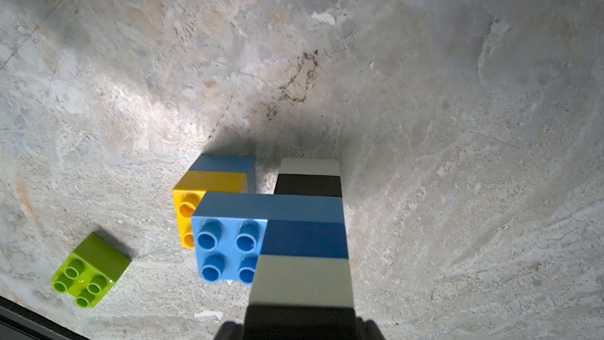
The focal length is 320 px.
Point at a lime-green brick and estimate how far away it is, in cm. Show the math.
Pixel: (90, 272)
Opposite edges: (68, 256), (110, 288)
Size in pixels = sqrt((110 - 68)^2 + (288 - 256)^2) = 53 px
True size ≈ 3.2 cm
Depth = focal length * true size / size in pixels = 320 * 3.2 / 53 = 19.3 cm
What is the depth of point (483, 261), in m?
0.212
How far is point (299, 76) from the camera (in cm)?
16.5
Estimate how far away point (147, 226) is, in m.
0.209
